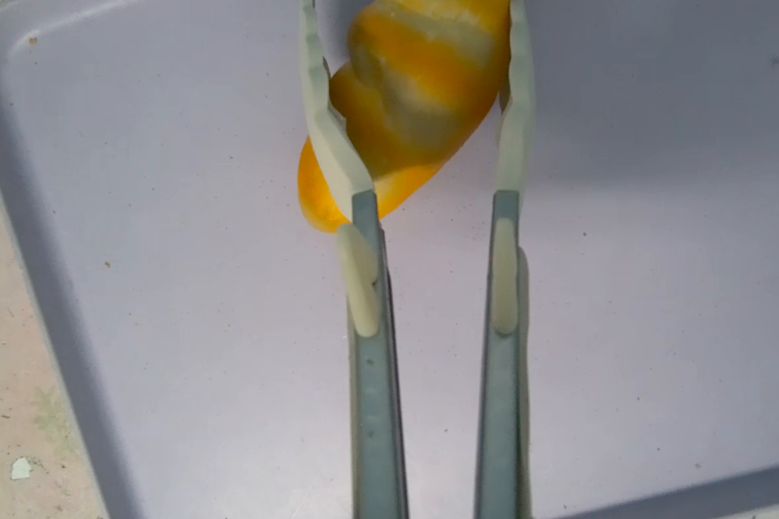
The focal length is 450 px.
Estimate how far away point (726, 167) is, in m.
0.18
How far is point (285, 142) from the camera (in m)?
0.19
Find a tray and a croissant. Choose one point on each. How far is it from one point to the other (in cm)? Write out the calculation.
Tray: at (764, 348), depth ≈ 19.2 cm
Croissant: at (416, 86), depth ≈ 13.8 cm
Difference across the image ≈ 16.8 cm
Depth difference = 19.2 − 13.8 = 5.4 cm
Straight-line distance = √(difference across the image² + depth difference²) = √(16.8² + 5.4²) = 17.6 cm
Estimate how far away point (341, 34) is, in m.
0.18
